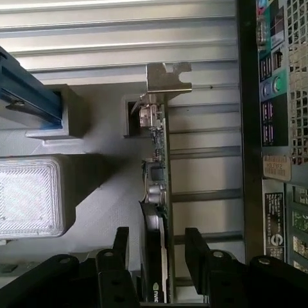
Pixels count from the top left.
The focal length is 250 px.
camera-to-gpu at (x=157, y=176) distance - 158 millimetres
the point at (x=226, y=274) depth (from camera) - 89 millimetres
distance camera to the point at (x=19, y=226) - 82 millimetres
